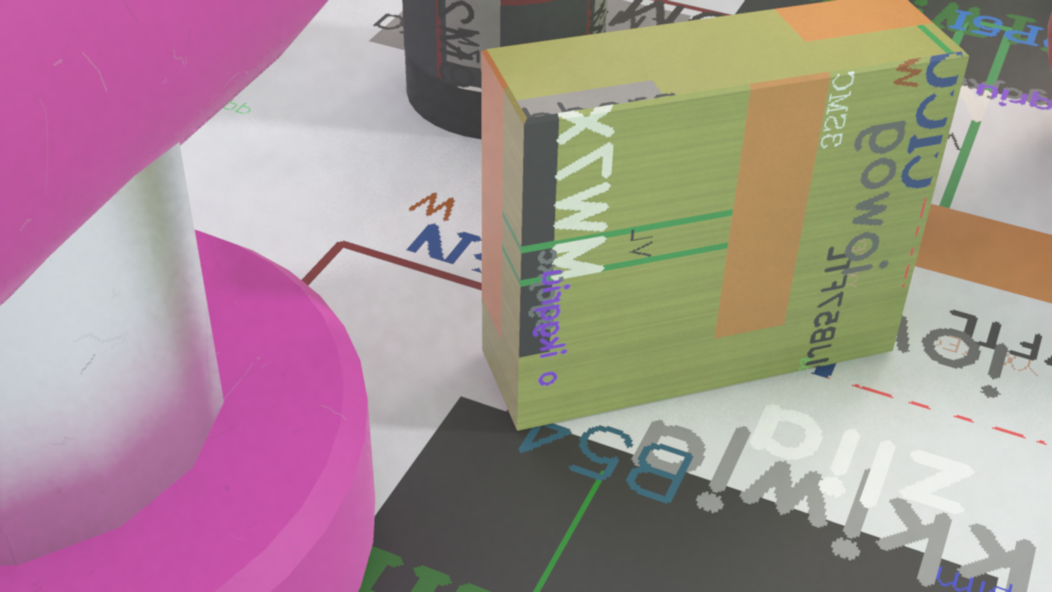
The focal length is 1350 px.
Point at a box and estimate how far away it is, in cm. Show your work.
Location: (705, 200)
Edges: (482, 242), (936, 179)
Size in pixels = √((936 − 482)² + (242 − 179)²) = 458 px
Physical size ≈ 9.2 cm
Distance from the camera = focal length × physical size ÷ size in pixels = 1350 × 9.2 ÷ 458 = 27.1 cm
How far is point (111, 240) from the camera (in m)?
0.189
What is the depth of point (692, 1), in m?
0.430
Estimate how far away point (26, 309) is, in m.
0.183
